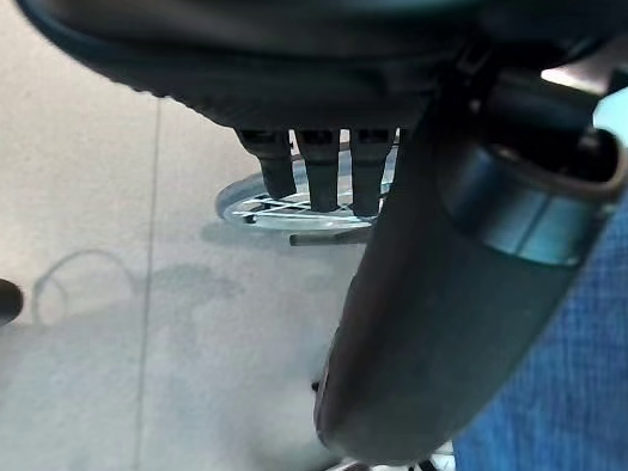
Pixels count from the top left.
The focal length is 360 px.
In this image, the depth of the point at <391, 105> is roughly 6.9 cm.
Seen from the camera, of the point at <413, 167> and the point at <166, 317> the further one is the point at <166, 317>.
The estimated distance from the point at <162, 403> to the point at <121, 123> is 44.4 cm.
